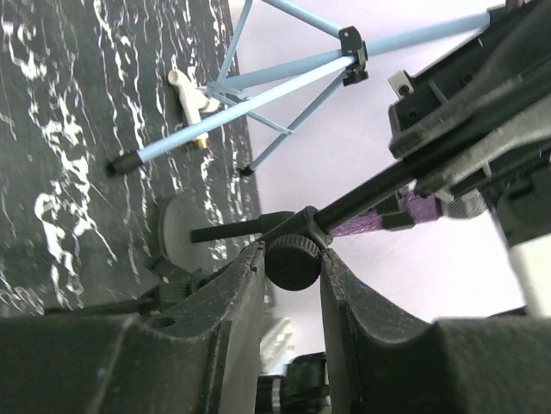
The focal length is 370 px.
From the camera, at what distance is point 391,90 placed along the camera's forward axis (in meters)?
0.756

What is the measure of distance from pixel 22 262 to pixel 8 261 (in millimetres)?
10

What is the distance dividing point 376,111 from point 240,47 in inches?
13.78

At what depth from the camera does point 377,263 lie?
76.3 cm

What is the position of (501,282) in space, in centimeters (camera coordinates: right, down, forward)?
(44.0, 14.6, 69.2)

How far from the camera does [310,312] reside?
32.02 inches

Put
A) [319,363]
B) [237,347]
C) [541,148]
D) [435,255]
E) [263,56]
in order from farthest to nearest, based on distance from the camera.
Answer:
[263,56], [435,255], [319,363], [541,148], [237,347]

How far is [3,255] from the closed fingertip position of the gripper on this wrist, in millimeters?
215

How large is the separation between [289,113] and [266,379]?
54.0cm

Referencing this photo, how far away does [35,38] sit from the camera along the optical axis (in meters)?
0.310

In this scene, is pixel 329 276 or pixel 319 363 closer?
pixel 329 276

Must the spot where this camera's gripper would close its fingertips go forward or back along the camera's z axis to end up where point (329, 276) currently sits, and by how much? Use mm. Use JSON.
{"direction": "back", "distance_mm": 39}

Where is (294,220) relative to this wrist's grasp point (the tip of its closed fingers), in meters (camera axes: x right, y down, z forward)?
(0.002, -0.013, 0.009)

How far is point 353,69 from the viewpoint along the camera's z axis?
0.479 m

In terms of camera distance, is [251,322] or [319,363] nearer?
[251,322]

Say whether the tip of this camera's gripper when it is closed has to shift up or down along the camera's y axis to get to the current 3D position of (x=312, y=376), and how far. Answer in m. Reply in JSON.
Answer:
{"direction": "down", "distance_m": 0.209}

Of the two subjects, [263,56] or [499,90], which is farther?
[263,56]

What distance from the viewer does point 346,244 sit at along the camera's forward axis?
2.566 feet

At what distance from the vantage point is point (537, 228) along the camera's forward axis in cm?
26.1

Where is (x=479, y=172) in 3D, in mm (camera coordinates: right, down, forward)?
(102, -17, 179)

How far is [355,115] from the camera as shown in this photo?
77.9 centimetres

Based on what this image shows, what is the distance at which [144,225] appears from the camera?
0.405 meters

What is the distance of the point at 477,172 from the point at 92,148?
32.1 centimetres

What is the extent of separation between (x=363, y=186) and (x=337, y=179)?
0.650 metres

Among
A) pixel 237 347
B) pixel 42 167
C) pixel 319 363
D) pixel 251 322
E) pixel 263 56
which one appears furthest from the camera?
pixel 263 56

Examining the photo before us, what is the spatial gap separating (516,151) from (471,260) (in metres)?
0.614

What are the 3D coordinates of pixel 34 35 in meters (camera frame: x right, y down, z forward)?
(-0.194, -0.138, 0.311)
